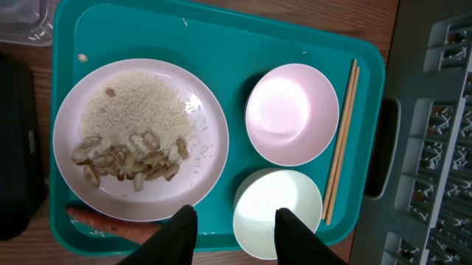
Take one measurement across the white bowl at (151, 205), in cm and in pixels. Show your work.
Actual size ≈ 18.6 cm
Opposite edges: (62, 176), (217, 103)
Apparent size = sqrt((217 - 62)^2 + (176 - 103)^2) = 171 px
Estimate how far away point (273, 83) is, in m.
0.303
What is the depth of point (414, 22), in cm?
32.3
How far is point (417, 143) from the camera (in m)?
0.312
